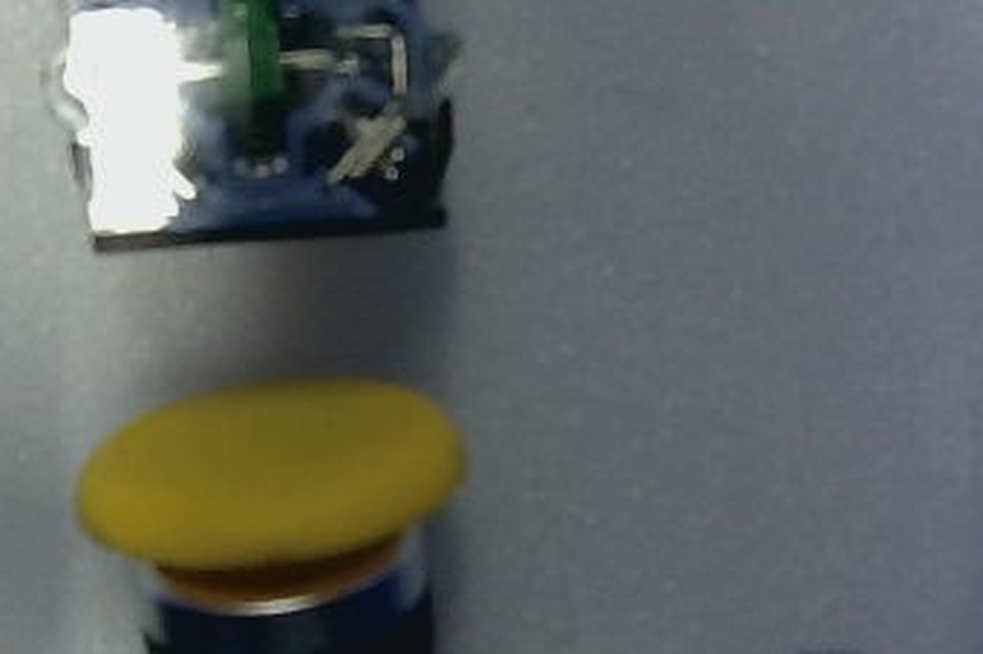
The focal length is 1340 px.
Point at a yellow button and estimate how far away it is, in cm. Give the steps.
Pixel: (286, 473)
Opposite edges: (80, 499), (463, 449)
Size in pixels = sqrt((463 - 80)**2 + (499 - 449)**2) = 386 px
Actual size ~ 3.9 cm
Distance from the camera = focal length * actual size / size in pixels = 1340 * 3.9 / 386 = 13.5 cm
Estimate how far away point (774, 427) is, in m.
0.15
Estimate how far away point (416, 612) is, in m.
0.13
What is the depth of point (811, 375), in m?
0.15
